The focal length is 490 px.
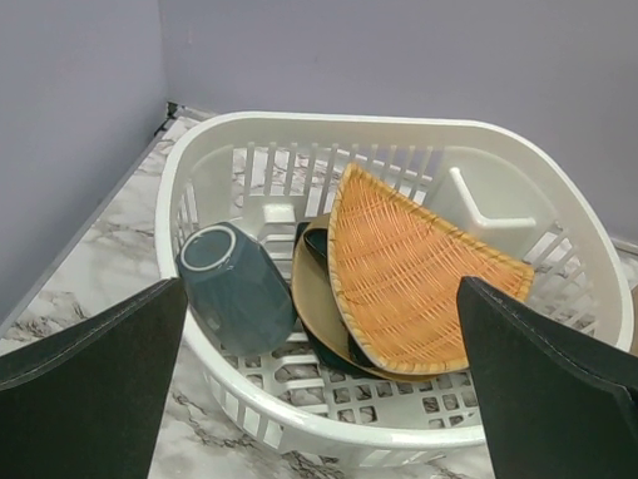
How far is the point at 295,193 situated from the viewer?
55.6 cm

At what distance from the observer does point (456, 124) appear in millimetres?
530

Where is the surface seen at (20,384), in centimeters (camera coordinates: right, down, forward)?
(-4.6, 2.2, 7.7)

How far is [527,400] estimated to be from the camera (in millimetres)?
96

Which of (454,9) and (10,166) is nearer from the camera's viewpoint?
(10,166)

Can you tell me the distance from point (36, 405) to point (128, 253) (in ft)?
1.624

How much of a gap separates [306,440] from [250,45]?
1.645ft

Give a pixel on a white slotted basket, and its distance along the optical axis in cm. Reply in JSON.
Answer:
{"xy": [375, 128], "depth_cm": 50.9}

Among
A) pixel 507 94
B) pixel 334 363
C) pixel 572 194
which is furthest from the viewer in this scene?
pixel 507 94

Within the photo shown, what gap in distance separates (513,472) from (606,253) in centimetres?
40.5

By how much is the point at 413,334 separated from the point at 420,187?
0.693 ft

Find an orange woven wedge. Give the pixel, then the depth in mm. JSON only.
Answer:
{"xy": [406, 272], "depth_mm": 505}

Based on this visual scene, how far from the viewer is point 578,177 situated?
66.0 cm

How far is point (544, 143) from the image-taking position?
63.6cm

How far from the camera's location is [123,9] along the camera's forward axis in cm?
55.8

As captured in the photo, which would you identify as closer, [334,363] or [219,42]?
[334,363]

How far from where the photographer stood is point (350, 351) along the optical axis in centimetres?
43.4

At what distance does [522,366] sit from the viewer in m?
0.098

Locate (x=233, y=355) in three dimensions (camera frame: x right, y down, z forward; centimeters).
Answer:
(-8.0, 10.9, 46.9)

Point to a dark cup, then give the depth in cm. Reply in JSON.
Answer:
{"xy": [235, 285], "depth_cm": 39.0}
